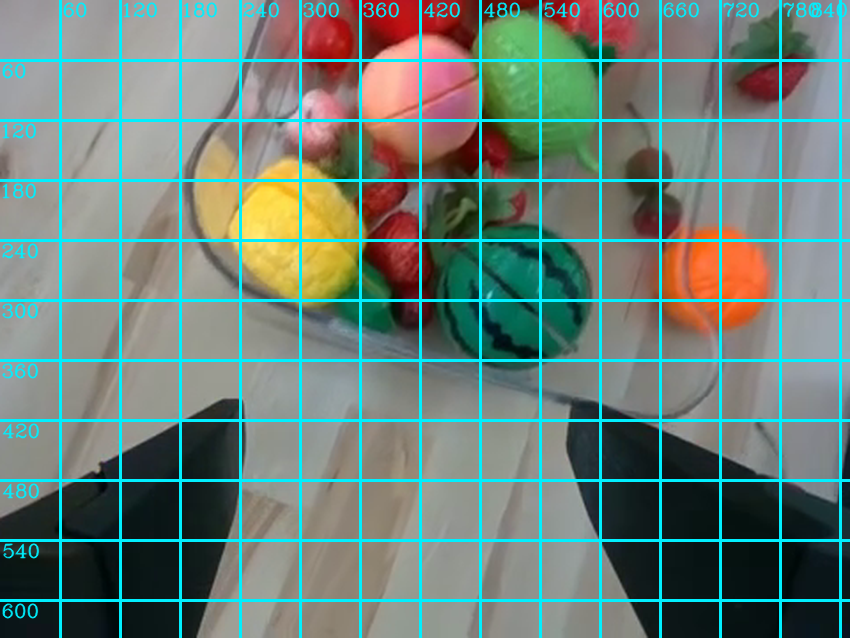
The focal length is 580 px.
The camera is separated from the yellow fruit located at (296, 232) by 0.21 metres.
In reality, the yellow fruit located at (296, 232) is 0.05 metres wide.
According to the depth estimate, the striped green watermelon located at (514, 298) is 0.22 metres from the camera.
